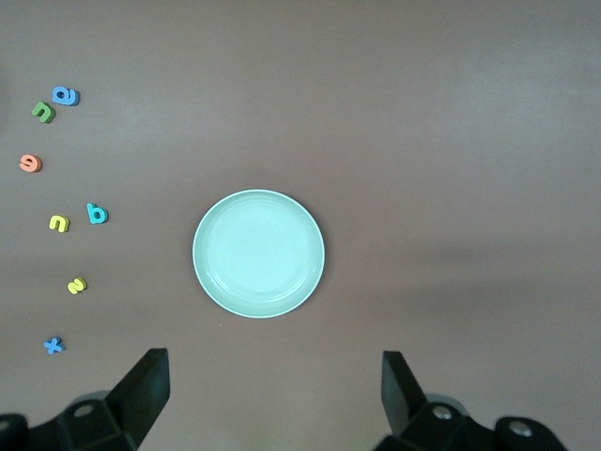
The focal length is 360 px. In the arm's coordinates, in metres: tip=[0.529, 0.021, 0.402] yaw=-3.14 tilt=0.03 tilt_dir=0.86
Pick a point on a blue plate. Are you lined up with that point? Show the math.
Blue plate: pixel (257, 248)
Spot straight below the gripper: (297, 230)
Gap right in the picture ≈ -0.062 m
Gap up in the picture ≈ -0.028 m
Picture right, in the arm's axes = (cos(yaw), sin(yaw)) = (cos(-3.14), sin(-3.14)) = (-1.000, -0.002)
Picture up, in the arm's axes = (-sin(yaw), cos(yaw)) = (0.002, -1.000)
Move = gap right × picture right + gap up × picture up = -0.062 × (-1.000, -0.002) + (-0.028) × (0.002, -1.000) = (0.062, 0.028) m
Goal = tip + move = (0.529, 0.021) + (0.062, 0.028) = (0.591, 0.049) m
Distance to move = √(0.062² + 0.028²) = 0.068 m
Lined up (within 0.02 m)? 0.068 ≥ 0.02, so no
